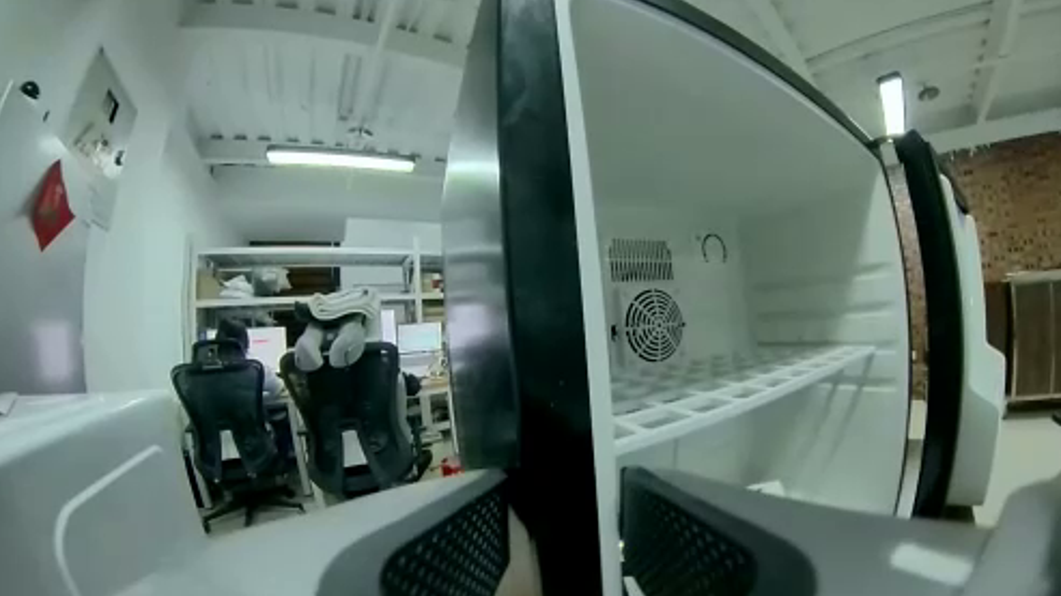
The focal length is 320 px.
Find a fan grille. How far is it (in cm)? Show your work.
Location: (653, 325)
Opposite edges: (654, 289), (654, 360)
Apparent size = 360 − 289 = 71 px
Real size ≈ 7.8 cm
Distance = focal length × real size / apparent size = 320 × 7.8 / 71 = 35.2 cm
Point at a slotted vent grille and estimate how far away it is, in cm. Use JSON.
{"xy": [633, 261], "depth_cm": 35.6}
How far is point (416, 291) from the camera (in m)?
2.920
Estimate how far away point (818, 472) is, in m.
0.321
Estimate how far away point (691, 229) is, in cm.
39.5
